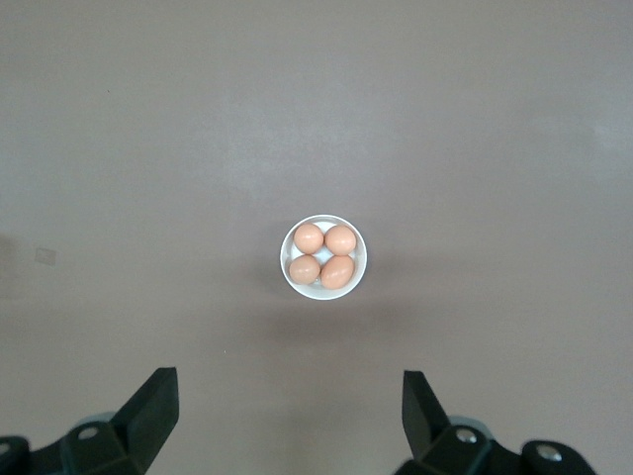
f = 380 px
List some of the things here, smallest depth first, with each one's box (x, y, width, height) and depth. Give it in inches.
- brown egg: [294, 223, 29, 31], 20.5 in
- brown egg: [324, 225, 32, 30], 20.7 in
- brown egg: [289, 254, 31, 30], 20.8 in
- brown egg: [320, 255, 34, 35], 21.0 in
- white bowl: [280, 215, 87, 85], 21.7 in

